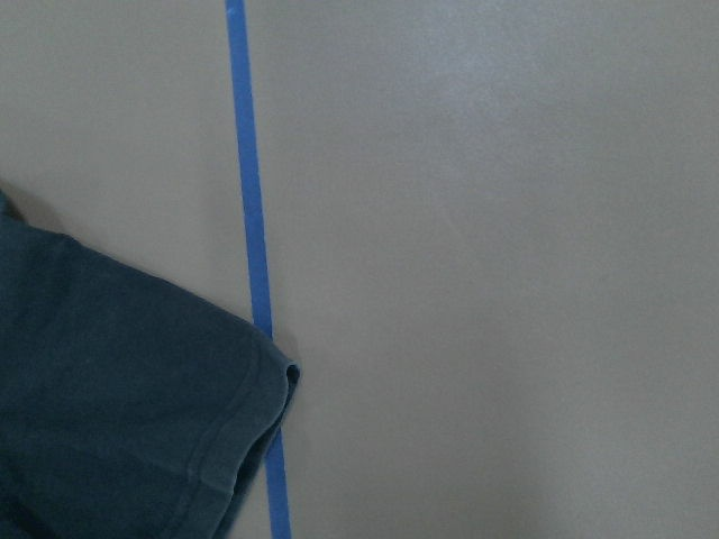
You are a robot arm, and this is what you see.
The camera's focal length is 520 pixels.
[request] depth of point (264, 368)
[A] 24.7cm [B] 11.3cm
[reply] [A]
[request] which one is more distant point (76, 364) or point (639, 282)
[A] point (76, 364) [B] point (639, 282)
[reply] [A]
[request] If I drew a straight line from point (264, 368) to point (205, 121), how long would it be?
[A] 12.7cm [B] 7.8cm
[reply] [A]
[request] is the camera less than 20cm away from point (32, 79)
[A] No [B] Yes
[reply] [A]
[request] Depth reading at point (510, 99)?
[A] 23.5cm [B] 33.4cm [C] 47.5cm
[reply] [A]
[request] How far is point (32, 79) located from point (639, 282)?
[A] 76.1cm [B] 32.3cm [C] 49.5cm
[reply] [B]
